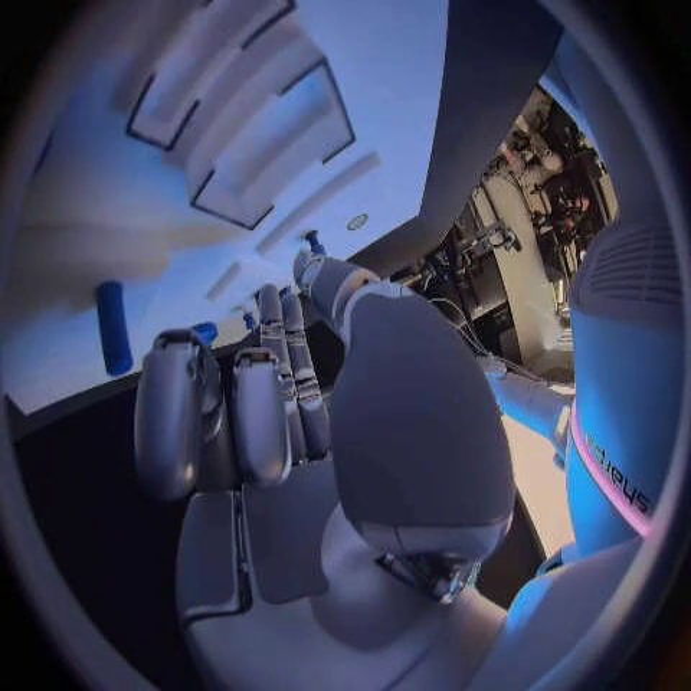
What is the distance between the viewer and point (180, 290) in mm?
126

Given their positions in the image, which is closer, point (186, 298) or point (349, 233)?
point (186, 298)

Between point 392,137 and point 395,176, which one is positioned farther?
point 395,176

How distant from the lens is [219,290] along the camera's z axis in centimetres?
16.4

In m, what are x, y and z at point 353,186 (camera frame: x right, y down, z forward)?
(0.010, -0.096, 0.129)

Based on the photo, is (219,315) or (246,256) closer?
(246,256)

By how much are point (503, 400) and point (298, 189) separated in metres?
0.56

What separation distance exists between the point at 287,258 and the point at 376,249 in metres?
0.18

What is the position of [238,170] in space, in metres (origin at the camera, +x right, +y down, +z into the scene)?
(-0.043, -0.058, 0.062)

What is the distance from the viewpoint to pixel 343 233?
0.20 m

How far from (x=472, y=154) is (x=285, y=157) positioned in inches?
8.35

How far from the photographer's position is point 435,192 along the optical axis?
0.672ft

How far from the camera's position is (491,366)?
0.41 m

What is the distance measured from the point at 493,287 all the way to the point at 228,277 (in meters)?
1.75

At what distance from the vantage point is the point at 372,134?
0.09 m

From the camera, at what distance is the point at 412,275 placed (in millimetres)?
1546

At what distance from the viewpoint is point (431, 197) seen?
0.709ft
